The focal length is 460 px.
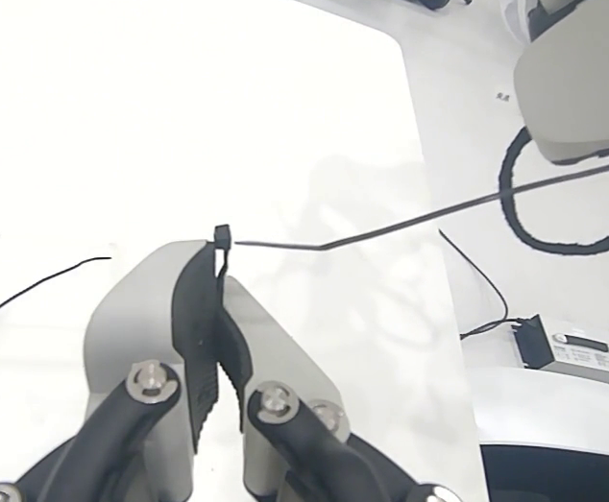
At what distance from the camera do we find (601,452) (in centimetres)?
68.1

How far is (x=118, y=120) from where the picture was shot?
14.41 inches

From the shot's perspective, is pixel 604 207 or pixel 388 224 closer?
pixel 388 224

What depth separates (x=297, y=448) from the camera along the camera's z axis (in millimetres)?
81

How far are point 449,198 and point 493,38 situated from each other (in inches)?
56.15

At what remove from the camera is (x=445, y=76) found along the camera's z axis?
2156 millimetres

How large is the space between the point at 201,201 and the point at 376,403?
19.0cm

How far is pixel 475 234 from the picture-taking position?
1574 millimetres

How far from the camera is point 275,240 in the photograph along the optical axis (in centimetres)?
35.5

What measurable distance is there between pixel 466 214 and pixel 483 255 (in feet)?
0.521

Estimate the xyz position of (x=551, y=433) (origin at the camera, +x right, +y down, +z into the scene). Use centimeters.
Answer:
(33.9, 25.4, 68.2)

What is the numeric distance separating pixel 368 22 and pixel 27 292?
2.275 m

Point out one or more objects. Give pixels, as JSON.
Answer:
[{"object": "zip tie", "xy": [222, 236]}]

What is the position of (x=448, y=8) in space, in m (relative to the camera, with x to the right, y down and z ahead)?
(0.746, -1.285, 2.649)

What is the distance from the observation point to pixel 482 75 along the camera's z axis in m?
2.291

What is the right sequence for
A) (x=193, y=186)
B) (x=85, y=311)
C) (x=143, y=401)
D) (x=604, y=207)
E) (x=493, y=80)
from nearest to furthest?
(x=143, y=401) → (x=85, y=311) → (x=193, y=186) → (x=604, y=207) → (x=493, y=80)

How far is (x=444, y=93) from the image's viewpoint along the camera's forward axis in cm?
204.8

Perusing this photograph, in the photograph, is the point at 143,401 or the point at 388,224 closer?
the point at 143,401
